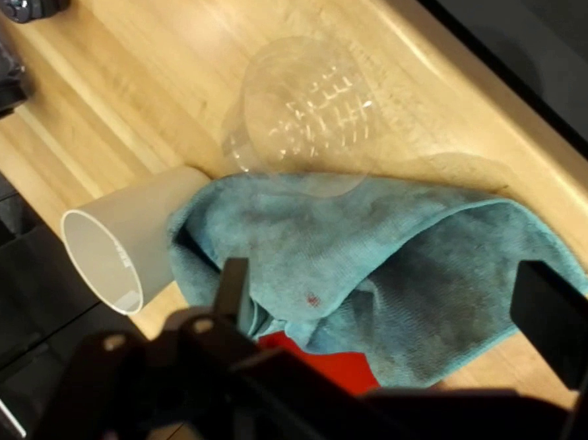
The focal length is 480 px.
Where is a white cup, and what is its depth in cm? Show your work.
Pixel: (113, 228)
Edges: (126, 187), (167, 285)
Apparent size = sqrt((167 - 126)^2 + (285 - 187)^2) = 106 px
Actual size: about 8.6 cm
Depth = focal length * actual size / apparent size = 480 * 8.6 / 106 = 38.9 cm
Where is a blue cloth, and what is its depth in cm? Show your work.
Pixel: (383, 262)
Edges: (367, 361), (390, 179)
Apparent size = sqrt((390 - 367)^2 + (361 - 179)^2) = 183 px
Actual size: about 11.7 cm
Depth = focal length * actual size / apparent size = 480 * 11.7 / 183 = 30.7 cm
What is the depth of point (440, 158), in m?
0.30
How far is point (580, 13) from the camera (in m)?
0.97
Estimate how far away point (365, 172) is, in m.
0.34
